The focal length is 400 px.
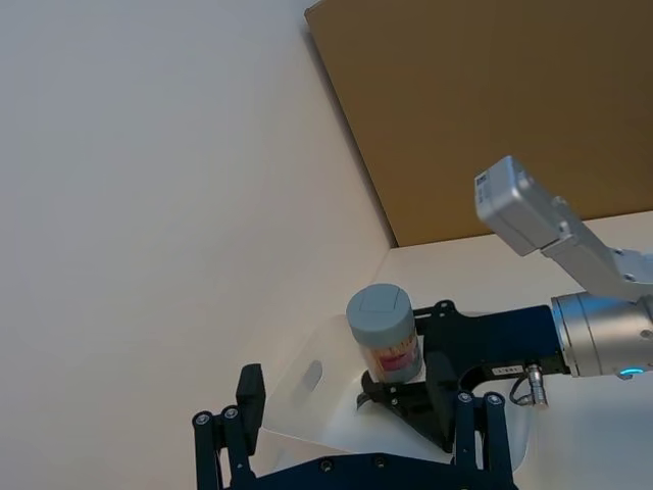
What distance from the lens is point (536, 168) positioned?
72.1 cm

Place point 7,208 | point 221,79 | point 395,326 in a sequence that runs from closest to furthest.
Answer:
1. point 395,326
2. point 7,208
3. point 221,79

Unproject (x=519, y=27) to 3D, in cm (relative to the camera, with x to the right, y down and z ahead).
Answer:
(29.2, -32.3, 60.6)

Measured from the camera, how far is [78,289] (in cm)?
38.0

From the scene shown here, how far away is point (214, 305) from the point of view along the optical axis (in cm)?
50.8

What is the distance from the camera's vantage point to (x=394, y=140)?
30.99 inches

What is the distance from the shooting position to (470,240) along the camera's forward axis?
0.847m

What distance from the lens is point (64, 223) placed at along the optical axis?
14.92 inches

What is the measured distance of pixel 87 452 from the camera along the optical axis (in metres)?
0.367

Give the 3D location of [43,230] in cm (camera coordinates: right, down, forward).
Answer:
(-26.0, -0.8, 36.4)

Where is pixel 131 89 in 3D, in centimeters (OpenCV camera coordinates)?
(-22.1, -16.8, 44.8)

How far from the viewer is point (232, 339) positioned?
0.522m

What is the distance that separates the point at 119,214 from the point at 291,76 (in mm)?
403

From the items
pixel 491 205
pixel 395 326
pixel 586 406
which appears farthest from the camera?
pixel 586 406

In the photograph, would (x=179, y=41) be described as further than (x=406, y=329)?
Yes

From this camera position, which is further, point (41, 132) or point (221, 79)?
point (221, 79)

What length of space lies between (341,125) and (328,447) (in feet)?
2.017

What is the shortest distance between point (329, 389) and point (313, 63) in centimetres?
57.8

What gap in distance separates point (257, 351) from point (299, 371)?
0.209ft

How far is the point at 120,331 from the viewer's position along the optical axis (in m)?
0.407

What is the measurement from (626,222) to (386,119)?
18.32 inches

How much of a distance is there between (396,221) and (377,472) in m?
0.796

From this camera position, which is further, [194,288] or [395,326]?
[194,288]
